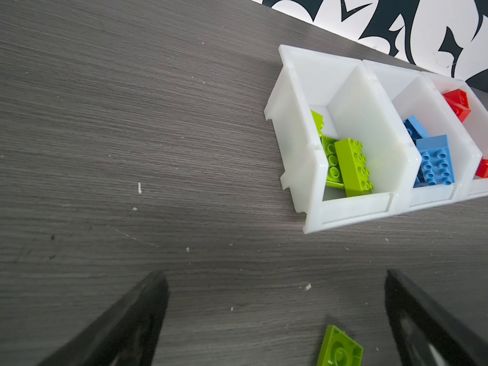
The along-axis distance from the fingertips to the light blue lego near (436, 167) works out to 7 in.
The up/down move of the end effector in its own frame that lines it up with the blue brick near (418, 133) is 1 in down.
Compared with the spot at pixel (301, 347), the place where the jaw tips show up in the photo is higher.
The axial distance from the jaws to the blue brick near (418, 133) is 9 in.
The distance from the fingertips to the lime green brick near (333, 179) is 8 in.
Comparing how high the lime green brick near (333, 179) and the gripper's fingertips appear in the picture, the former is higher.
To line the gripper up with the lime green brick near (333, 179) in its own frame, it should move 3 in to the right and 2 in down.
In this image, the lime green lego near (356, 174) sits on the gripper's right.
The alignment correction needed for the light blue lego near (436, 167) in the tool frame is 8 in to the right and 2 in down.
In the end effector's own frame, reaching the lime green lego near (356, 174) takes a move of 4 in to the right, 2 in down and 6 in forward.
